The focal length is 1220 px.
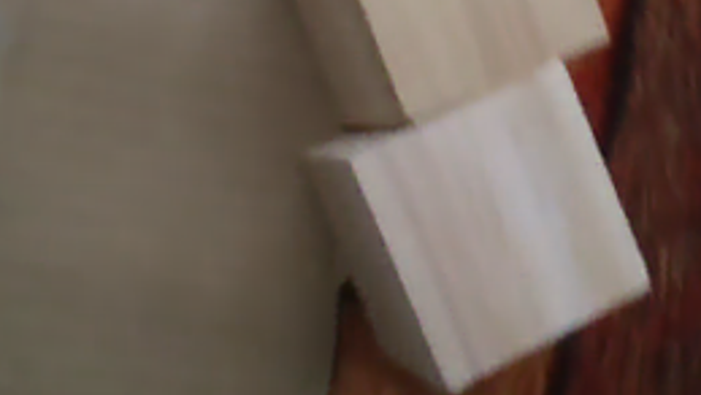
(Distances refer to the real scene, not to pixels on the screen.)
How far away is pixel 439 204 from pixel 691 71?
0.387 feet

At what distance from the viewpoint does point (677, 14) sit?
0.361 meters

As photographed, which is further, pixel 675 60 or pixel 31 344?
pixel 675 60

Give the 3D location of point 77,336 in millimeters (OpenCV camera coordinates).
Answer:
(-71, 36, 333)

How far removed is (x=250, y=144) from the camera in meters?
0.338

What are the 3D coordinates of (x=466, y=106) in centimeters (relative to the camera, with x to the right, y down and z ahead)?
(2.8, -2.1, 28.8)

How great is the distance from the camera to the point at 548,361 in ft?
1.174

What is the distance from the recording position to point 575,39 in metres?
0.294

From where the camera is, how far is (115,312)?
0.334 metres

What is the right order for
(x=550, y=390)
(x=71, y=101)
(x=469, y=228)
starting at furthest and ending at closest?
(x=550, y=390)
(x=71, y=101)
(x=469, y=228)

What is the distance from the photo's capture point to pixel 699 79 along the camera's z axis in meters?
0.362

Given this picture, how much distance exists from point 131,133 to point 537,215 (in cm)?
11.2

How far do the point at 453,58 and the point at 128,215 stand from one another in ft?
0.336

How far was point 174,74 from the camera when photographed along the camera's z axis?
0.334m

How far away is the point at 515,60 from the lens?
29.0cm

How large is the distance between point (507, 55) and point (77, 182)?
12.0cm

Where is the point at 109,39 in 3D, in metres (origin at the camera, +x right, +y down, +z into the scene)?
(-0.064, -0.042, 0.331)

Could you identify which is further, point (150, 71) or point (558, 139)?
point (150, 71)

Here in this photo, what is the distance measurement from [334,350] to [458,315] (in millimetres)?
66

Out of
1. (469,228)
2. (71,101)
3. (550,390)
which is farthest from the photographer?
(550,390)

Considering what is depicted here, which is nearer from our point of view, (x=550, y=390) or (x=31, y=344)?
(x=31, y=344)

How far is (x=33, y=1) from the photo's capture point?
1.074 feet

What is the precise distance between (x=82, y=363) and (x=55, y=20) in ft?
0.296
